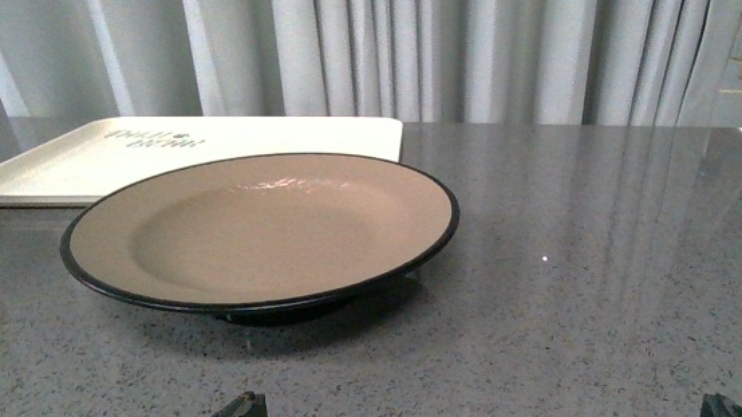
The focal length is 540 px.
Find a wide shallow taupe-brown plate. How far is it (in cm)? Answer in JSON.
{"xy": [261, 223], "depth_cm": 37.2}
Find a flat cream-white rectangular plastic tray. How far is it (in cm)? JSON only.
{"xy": [200, 142], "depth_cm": 60.3}
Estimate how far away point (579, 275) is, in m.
0.357
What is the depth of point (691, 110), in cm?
69.8
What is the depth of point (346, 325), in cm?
30.1
